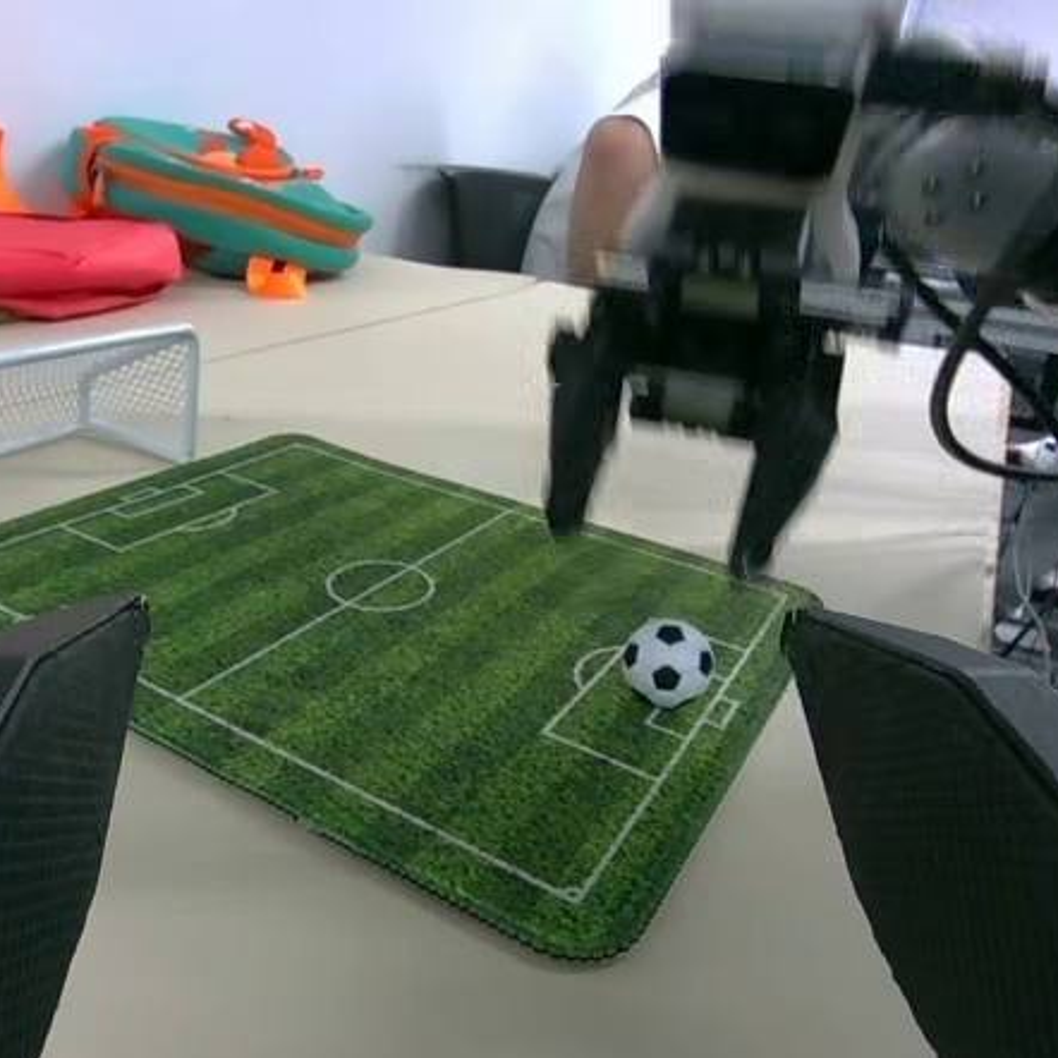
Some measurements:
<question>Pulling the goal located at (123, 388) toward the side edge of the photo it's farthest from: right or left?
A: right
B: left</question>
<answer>A</answer>
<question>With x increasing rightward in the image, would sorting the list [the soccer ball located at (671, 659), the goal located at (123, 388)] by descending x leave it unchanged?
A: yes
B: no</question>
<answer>A</answer>
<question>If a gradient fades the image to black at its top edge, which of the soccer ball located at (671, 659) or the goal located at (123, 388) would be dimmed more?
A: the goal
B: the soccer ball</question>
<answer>A</answer>
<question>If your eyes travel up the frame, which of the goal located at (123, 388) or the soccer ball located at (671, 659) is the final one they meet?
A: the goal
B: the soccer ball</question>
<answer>A</answer>
